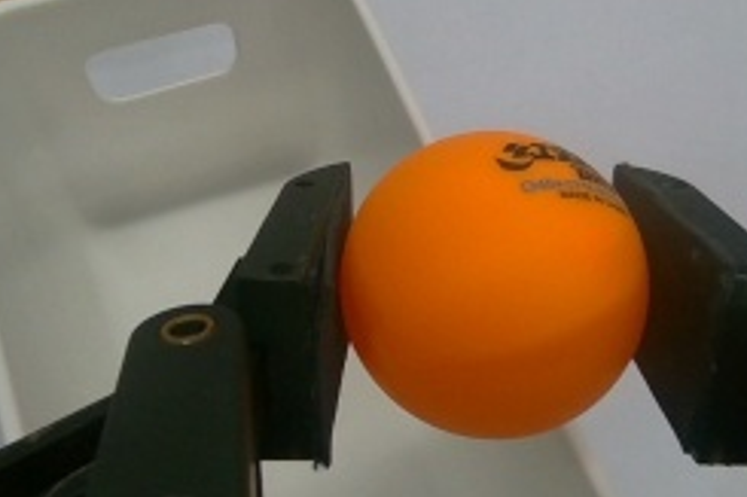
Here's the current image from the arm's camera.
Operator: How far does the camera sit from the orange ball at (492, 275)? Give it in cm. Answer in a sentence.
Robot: The camera sees the orange ball at (492, 275) at a depth of 8.0cm.
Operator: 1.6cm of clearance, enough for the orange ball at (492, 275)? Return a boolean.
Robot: False
